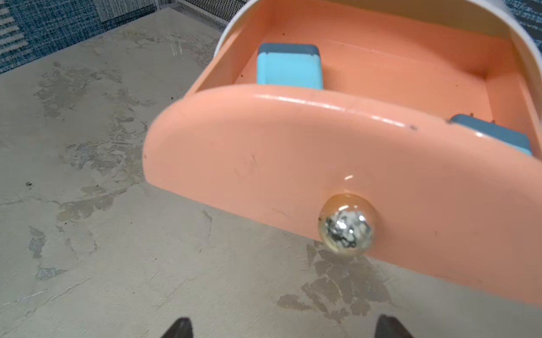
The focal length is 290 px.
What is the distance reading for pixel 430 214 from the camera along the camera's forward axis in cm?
10.0

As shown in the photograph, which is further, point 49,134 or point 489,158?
point 49,134

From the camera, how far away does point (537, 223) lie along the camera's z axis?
0.09 m

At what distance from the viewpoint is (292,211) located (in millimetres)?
127

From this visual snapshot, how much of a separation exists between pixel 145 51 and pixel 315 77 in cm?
50.1

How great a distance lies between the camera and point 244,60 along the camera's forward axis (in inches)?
8.13

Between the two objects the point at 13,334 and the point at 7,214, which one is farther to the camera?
the point at 7,214

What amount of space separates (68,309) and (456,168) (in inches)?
13.50

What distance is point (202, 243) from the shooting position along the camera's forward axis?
33.0 centimetres

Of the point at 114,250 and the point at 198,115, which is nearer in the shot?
the point at 198,115

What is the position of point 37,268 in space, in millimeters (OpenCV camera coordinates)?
(-237, 95, 308)

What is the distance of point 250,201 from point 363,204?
5.2 cm

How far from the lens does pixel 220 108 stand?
0.11 meters

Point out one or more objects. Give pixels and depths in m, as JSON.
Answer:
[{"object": "peach drawer", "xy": [369, 166], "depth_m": 0.096}]

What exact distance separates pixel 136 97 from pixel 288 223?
0.43 metres

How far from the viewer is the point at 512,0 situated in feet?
1.13

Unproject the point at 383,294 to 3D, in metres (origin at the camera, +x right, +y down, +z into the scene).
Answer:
(0.120, 0.124, 0.299)

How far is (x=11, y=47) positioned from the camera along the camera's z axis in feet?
1.81
